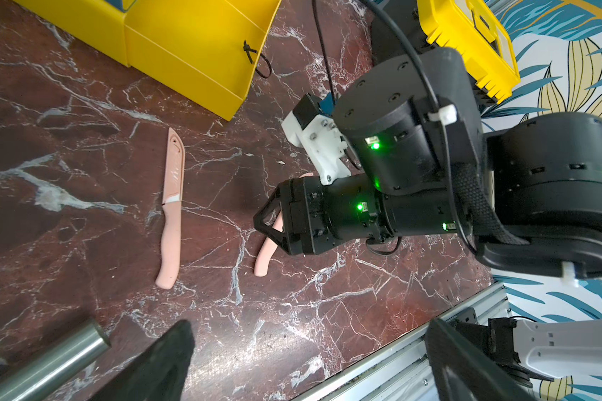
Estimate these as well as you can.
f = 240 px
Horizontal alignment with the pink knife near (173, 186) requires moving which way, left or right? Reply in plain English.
Measured against the claw, the pink knife near (173, 186) lies left.
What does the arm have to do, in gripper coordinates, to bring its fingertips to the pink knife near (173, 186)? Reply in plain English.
Using the gripper's own axes, the move from the fingertips to the pink knife near (173, 186) is 15.5 cm left, 2.8 cm down and 18.5 cm forward.
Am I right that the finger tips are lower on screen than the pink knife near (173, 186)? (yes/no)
Yes.
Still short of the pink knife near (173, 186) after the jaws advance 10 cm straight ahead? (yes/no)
yes
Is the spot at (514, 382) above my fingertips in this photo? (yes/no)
No.
